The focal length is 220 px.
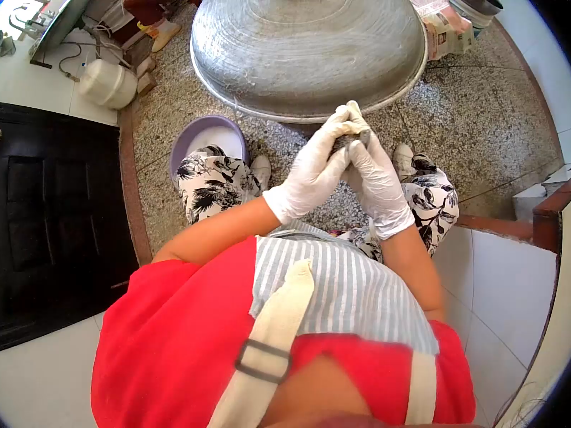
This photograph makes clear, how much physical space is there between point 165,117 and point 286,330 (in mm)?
1216

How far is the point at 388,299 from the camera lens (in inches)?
7.75

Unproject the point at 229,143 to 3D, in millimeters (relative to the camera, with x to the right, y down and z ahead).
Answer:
(-221, -283, 835)

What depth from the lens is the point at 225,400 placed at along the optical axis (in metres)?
0.098

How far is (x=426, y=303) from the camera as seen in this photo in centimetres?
26.2

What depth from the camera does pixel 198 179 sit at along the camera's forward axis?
1.404 feet

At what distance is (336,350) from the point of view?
0.487 ft

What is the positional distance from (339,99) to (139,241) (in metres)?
1.227

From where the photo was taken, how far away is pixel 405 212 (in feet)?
0.859

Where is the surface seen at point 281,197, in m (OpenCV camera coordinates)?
(-0.004, -0.021, 0.284)

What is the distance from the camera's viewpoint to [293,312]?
153 mm

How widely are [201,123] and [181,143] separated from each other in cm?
12.8

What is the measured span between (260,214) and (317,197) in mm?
74

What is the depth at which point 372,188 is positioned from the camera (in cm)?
25.7

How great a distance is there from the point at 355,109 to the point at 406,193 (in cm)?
21.4

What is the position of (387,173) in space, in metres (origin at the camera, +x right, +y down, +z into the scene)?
(0.127, -0.049, 0.250)

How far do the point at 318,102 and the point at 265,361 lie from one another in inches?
13.80

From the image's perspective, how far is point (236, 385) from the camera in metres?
0.109
